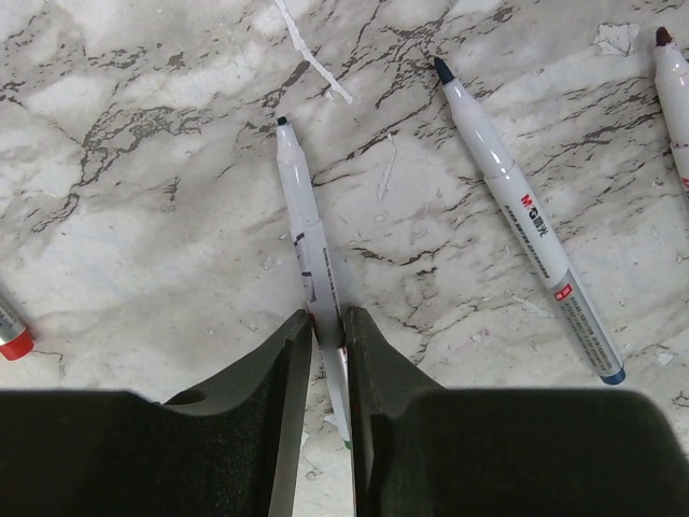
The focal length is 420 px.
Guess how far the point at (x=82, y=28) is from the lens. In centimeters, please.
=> 11cm
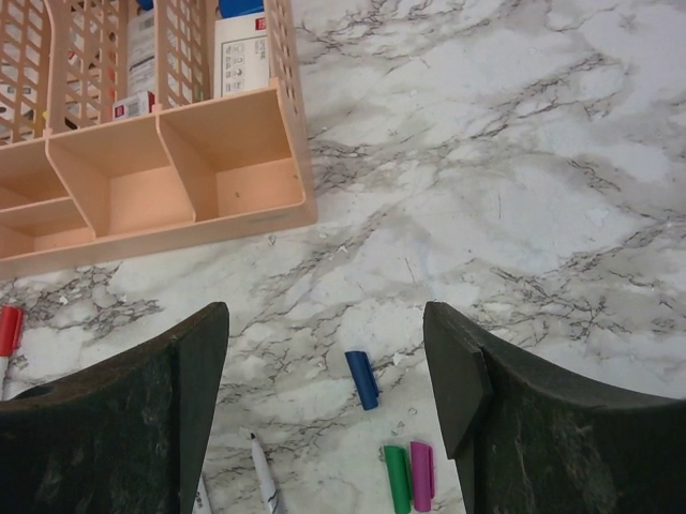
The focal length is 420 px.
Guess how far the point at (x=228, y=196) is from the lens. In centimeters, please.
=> 35cm
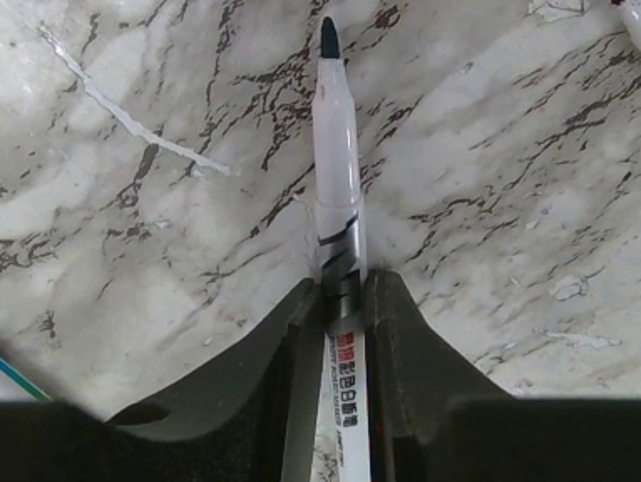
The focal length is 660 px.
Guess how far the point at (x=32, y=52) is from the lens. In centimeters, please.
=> 12cm
